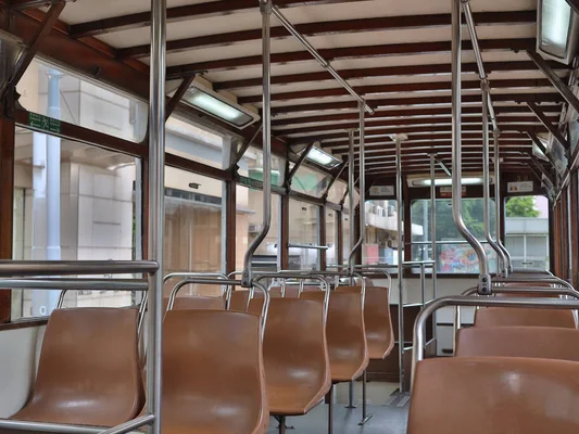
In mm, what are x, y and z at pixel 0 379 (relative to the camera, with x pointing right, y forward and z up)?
(-1474, 3336, -829)

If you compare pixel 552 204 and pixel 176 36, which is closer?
pixel 176 36

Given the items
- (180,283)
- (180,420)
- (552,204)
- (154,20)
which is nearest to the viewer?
(154,20)

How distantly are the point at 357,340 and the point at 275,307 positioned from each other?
876mm

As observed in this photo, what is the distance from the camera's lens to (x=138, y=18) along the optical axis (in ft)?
12.5

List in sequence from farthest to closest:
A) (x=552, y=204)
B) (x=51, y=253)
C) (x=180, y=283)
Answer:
(x=552, y=204), (x=51, y=253), (x=180, y=283)

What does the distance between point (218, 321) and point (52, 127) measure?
2008mm

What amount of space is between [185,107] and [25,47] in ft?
5.91

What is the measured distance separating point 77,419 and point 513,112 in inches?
201

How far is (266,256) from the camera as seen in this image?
23.9 ft

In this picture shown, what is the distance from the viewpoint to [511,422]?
1.36 m

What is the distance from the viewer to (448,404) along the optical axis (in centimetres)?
140

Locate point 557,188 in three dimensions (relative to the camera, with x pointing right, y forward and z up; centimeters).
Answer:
(349, 838, 37)

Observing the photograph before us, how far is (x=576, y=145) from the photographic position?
5594mm

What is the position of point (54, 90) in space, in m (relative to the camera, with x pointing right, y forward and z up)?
(-1.40, 3.91, 0.76)

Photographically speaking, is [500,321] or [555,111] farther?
[555,111]

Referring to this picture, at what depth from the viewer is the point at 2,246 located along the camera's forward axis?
341cm

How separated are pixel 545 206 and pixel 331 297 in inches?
271

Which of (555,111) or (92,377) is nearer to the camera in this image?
(92,377)

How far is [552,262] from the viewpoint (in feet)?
32.0

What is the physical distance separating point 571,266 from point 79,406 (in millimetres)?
5927

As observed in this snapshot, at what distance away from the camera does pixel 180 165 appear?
17.1ft

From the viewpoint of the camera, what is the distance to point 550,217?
9.88 meters
